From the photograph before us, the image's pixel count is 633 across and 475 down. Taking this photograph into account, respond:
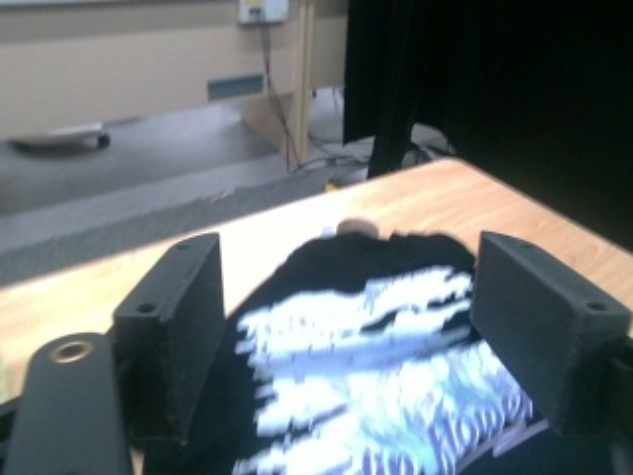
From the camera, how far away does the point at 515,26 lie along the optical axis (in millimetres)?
1163

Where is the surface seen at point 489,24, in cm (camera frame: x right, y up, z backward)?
(49.6, 61.0, -123.8)

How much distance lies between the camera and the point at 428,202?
564mm

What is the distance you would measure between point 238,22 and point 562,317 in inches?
58.89

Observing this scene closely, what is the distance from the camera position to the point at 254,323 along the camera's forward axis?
382 mm

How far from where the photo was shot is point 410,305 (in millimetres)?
395

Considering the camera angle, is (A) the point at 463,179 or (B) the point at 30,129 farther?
(B) the point at 30,129

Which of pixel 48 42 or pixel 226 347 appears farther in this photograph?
pixel 48 42

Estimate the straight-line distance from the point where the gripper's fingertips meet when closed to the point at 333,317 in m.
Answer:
0.285

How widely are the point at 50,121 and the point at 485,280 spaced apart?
56.92 inches

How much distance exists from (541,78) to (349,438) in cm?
114.2

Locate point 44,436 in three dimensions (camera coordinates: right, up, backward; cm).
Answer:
(-3.2, -2.3, -4.9)

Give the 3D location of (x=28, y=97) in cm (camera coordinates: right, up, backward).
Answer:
(-80.6, 39.0, -117.2)

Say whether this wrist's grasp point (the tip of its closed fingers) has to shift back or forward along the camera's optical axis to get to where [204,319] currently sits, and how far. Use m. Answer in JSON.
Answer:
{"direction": "back", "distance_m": 0.029}

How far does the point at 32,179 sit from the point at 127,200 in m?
0.413

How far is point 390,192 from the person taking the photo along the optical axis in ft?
1.892

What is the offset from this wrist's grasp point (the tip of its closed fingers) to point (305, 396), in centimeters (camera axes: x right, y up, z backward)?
(-1.5, -11.5, -21.6)

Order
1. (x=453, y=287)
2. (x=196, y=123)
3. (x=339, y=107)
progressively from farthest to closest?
(x=339, y=107) > (x=196, y=123) > (x=453, y=287)

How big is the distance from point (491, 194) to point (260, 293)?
36.1 cm

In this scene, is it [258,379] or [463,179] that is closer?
[258,379]

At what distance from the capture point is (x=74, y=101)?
4.064ft

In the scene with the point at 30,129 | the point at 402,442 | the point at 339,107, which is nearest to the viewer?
the point at 402,442

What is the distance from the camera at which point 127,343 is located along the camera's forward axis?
0.067m

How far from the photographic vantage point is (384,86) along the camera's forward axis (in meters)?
1.502

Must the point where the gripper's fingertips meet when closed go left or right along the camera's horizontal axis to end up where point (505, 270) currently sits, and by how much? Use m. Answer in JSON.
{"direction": "right", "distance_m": 0.032}

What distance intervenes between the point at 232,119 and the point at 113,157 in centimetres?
61.5

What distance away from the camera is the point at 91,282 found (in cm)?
41.1
